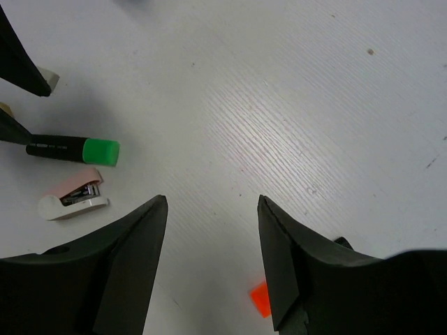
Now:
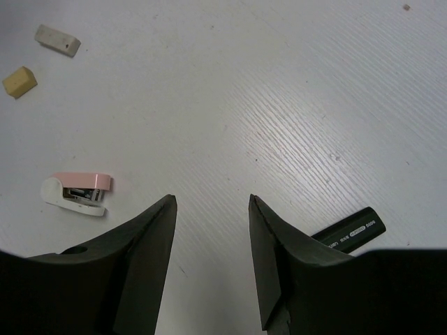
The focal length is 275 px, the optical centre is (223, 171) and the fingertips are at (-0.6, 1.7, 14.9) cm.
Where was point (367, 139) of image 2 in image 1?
[339, 175]
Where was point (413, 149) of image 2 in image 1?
[379, 183]
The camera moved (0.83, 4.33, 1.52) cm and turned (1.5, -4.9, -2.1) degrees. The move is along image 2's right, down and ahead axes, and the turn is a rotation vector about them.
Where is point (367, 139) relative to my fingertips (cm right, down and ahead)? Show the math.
In image 1: (339, 175)
Lens distortion: small
With the camera's turn undone = (339, 175) rotated by (-1.5, 4.9, 2.1) degrees = (368, 187)
Disparity in y = 187 - 139 = 48 px
Pixels from centre = 187 - 171 = 16 px
Depth = (focal length * move down - pixels from centre * move ahead) / disparity = (275 * 4.33 - 16 * 1.52) / 48 = (1190.75 - 24.32) / 48 = 1166.43 / 48 = 24.3 cm
Right of the camera = (x - centre x) * depth / focal length = (367 - 223) * 24.3 / 275 = 12.7 cm
Down from the camera = (y - centre y) * depth / focal length = (139 - 171) * 24.3 / 275 = -2.8 cm
Offset = (right, down, depth) - fingertips = (12.7, -2.8, 24.3) - (-0.6, 1.7, 14.9) = (13.3, -4.5, 9.4) cm
Between the fingers? no
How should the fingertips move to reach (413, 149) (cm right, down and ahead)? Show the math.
In image 1: (379, 183)
Lens distortion: small
With the camera's turn undone = (379, 183) rotated by (-1.5, 4.9, 2.1) degrees = (411, 198)
Disparity in y = 198 - 149 = 49 px
Pixels from centre = 198 - 171 = 27 px
Depth = (focal length * move down - pixels from centre * move ahead) / disparity = (275 * 4.33 - 27 * 1.52) / 49 = (1190.75 - 41.04) / 49 = 1149.71 / 49 = 23.5 cm
Right of the camera ~ 16.5 cm
Down from the camera ~ -1.9 cm
Offset = (right, down, depth) - fingertips = (16.5, -1.9, 23.5) - (-0.6, 1.7, 14.9) = (17.1, -3.6, 8.6) cm
Between the fingers? no
